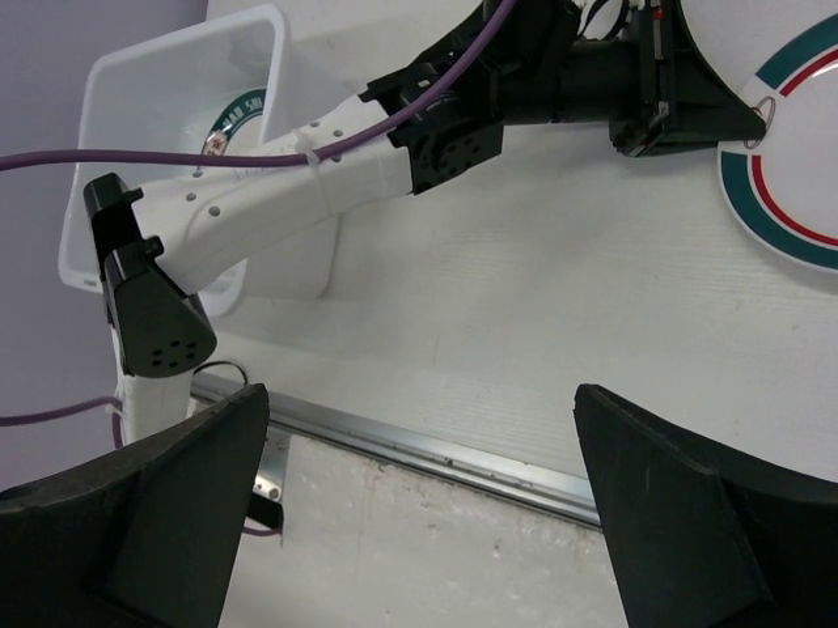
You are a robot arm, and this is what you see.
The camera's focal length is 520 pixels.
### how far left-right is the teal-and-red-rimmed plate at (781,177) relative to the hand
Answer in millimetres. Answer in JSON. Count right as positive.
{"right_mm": 266}

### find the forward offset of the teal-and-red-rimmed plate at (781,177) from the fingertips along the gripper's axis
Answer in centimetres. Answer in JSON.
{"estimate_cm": 24.3}

